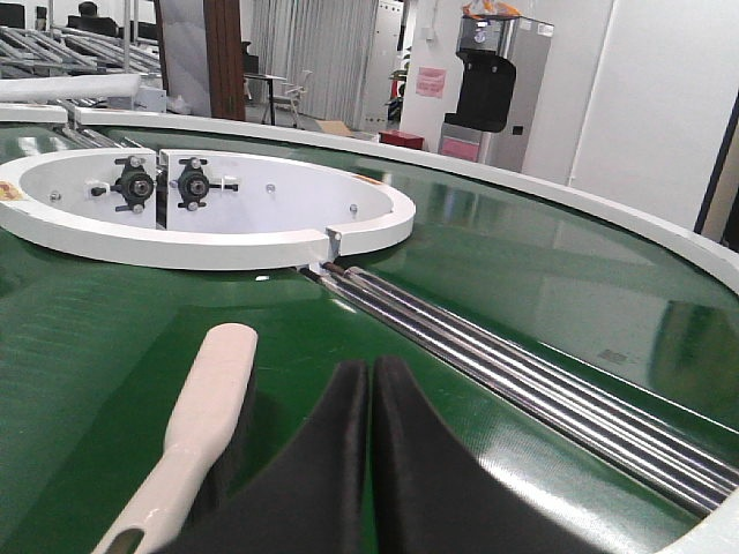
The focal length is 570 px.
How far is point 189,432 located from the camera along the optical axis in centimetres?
30.3

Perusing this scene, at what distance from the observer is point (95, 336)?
49.5cm

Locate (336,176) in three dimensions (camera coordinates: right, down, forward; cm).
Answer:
(-6.3, -16.6, 116.2)

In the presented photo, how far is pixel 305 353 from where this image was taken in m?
0.52

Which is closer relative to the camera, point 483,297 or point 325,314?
point 325,314

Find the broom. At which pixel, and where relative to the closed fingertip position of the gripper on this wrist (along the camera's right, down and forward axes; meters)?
(202,417), offset (-0.091, 0.059, 0.197)

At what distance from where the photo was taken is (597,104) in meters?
3.66

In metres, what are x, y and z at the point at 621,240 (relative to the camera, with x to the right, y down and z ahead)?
(0.493, -0.033, 1.112)

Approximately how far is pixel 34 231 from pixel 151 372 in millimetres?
313

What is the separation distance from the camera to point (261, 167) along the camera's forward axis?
119.6 cm

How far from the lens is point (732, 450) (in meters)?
0.47

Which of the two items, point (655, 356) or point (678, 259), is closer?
point (655, 356)

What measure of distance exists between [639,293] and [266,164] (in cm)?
75.0

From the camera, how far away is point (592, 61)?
3627 millimetres

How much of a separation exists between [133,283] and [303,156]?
1006 millimetres

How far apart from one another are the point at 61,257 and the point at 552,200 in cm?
111.0

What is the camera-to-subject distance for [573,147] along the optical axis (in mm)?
3796

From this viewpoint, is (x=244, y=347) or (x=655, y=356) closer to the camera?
(x=244, y=347)
